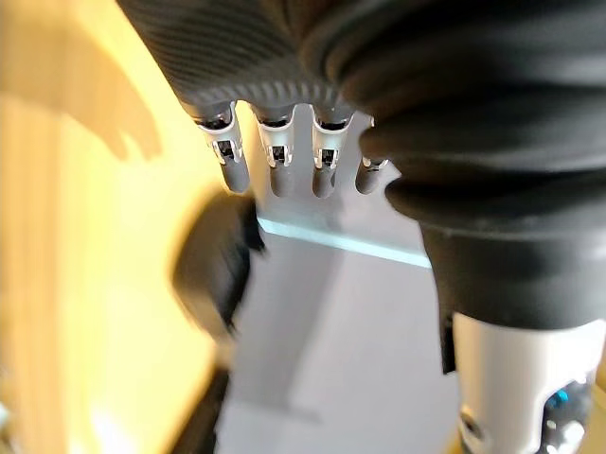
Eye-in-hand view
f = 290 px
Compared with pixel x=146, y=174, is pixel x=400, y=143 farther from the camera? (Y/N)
N
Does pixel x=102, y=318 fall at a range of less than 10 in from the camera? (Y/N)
Y
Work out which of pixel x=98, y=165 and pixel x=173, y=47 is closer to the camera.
pixel x=173, y=47
